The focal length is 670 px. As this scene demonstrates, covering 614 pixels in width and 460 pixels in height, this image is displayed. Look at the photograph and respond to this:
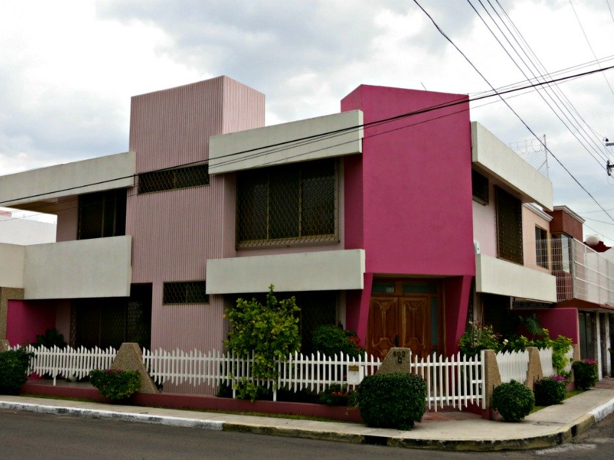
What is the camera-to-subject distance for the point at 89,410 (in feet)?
45.8

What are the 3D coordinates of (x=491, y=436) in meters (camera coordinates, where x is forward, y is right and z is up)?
(10.92, 2.99, -3.36)

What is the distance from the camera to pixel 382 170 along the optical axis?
1402 cm

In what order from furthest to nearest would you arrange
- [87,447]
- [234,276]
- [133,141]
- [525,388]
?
1. [133,141]
2. [234,276]
3. [525,388]
4. [87,447]

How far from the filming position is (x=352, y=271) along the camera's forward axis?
13.5m

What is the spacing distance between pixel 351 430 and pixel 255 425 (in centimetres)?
180

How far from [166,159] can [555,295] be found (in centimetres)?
1204

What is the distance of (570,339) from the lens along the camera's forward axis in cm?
1856

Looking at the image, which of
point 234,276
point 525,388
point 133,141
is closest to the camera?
point 525,388

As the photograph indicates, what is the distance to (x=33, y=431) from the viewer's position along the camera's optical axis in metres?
11.6

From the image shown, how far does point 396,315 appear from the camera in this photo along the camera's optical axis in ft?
49.1

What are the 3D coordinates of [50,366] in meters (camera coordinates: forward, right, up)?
(16.68, -6.39, -3.41)

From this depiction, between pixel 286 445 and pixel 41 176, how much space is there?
12148mm

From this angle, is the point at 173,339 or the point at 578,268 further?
the point at 578,268

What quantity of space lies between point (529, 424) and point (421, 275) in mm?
3734

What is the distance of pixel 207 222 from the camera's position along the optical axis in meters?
15.8

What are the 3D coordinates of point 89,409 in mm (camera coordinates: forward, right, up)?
(14039, -4548, -3767)

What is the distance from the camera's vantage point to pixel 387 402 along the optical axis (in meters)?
11.7

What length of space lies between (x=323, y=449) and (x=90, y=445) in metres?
3.57

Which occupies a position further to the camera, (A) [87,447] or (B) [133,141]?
(B) [133,141]

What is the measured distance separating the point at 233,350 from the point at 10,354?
639 centimetres

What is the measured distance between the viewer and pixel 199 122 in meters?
16.4

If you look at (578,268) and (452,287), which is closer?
(452,287)
